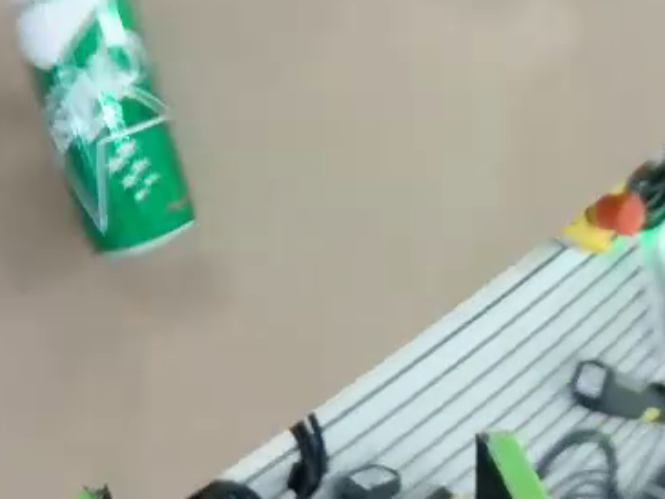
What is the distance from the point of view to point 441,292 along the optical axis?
0.429 m

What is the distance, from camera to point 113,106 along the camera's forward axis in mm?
265

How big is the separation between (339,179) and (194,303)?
0.360 ft

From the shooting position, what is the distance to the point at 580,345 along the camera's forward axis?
690 millimetres

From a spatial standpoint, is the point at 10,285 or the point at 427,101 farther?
the point at 427,101

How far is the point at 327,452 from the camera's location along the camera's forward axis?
1.808ft

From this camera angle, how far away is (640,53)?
50.2 cm

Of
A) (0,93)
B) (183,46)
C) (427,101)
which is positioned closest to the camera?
(0,93)

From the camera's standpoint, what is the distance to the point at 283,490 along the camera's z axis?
0.538 metres

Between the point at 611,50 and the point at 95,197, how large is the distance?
1.353 ft

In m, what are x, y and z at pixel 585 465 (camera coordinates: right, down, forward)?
(0.310, 0.255, 0.728)

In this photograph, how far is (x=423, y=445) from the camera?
0.604m

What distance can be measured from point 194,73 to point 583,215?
40.0 centimetres

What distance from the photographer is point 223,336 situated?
0.360 metres

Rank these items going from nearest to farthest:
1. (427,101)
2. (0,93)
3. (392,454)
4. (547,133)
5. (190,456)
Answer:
(0,93)
(190,456)
(427,101)
(547,133)
(392,454)

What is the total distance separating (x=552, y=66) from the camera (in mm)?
452

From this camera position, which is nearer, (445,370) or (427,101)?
(427,101)

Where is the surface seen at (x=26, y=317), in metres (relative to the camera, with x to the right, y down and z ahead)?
(-0.153, 0.034, 0.306)

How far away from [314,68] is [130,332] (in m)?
0.177

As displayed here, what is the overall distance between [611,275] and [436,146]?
39.0 cm

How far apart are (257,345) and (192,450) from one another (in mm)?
72

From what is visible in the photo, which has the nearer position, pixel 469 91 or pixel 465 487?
pixel 469 91

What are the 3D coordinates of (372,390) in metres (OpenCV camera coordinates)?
(0.036, 0.123, 0.569)
